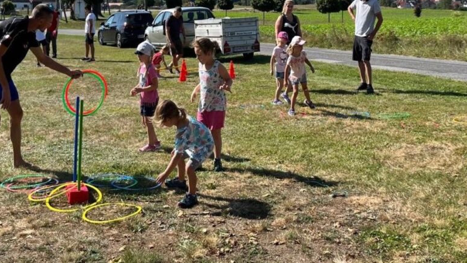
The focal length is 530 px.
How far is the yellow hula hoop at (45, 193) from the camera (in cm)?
522.3
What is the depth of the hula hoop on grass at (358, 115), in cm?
871.9
